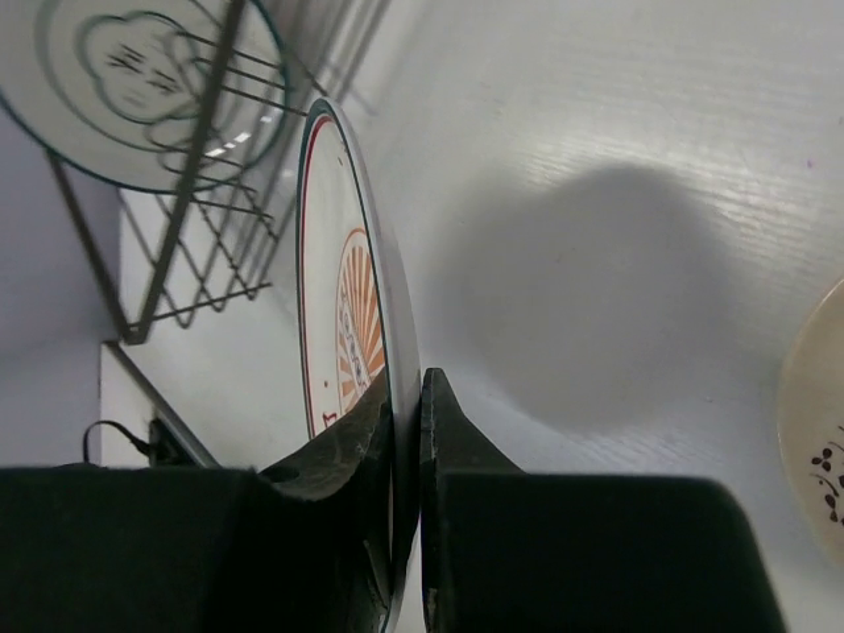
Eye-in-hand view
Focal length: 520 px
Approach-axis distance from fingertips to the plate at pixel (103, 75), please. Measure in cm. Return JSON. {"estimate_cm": 25.7}
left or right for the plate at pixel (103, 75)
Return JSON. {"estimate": "left"}
